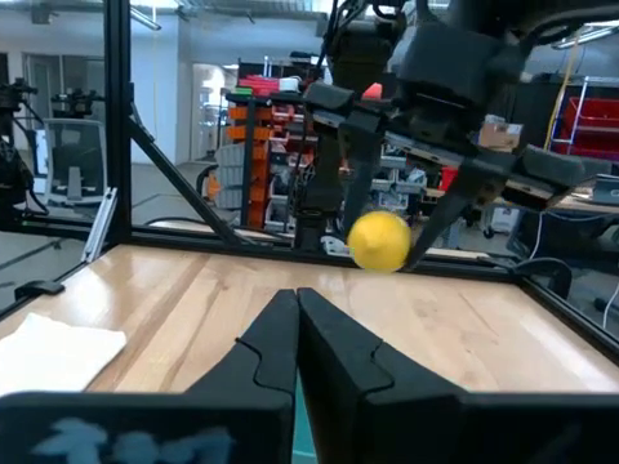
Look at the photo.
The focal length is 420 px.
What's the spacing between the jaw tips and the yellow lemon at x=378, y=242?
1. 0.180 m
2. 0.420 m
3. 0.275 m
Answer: 1
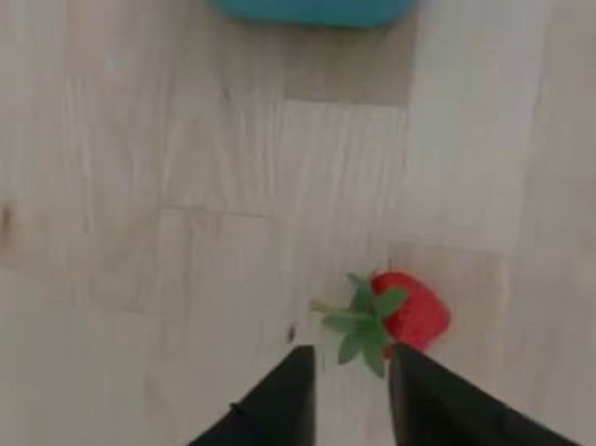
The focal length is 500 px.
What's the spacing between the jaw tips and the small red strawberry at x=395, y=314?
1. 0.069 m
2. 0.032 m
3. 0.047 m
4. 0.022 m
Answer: 1
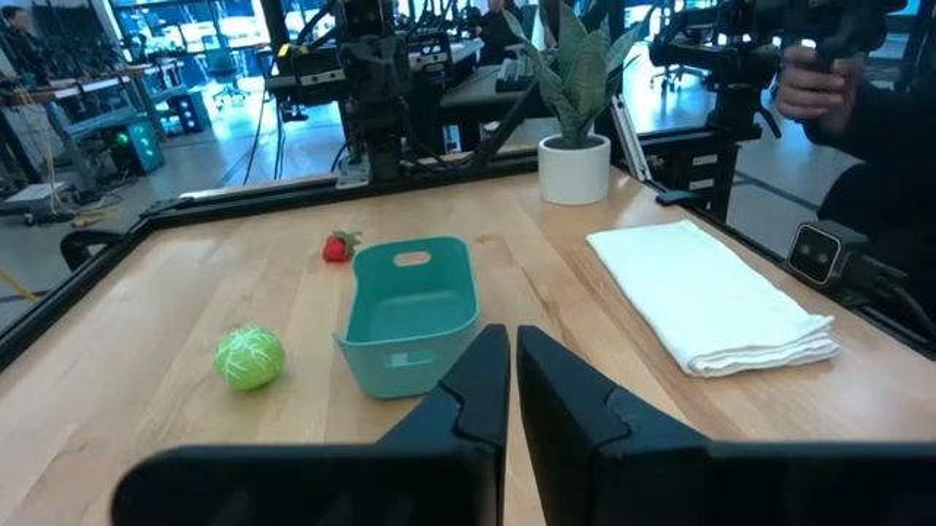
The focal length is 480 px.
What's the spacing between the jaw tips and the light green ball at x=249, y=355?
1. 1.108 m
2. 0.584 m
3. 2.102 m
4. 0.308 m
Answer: 4
